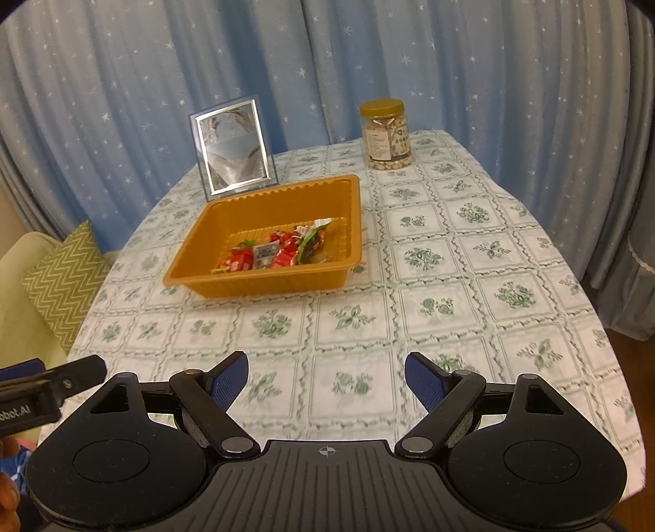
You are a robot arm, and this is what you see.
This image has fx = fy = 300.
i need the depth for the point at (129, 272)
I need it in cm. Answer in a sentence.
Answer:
The estimated depth of the point at (129, 272) from the camera is 54.2 centimeters.
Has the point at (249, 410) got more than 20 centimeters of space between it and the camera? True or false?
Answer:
true
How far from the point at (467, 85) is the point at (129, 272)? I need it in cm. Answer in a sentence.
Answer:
The segment joining the point at (129, 272) and the point at (467, 85) has a length of 103.6 centimeters.
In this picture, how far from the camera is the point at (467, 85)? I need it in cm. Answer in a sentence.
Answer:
The point at (467, 85) lies at roughly 72.0 centimeters from the camera.
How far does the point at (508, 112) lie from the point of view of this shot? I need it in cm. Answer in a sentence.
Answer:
The point at (508, 112) sits 73.9 centimeters from the camera.
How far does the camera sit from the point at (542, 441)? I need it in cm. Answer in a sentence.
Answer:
Seen from the camera, the point at (542, 441) lies at a depth of 4.9 centimeters.
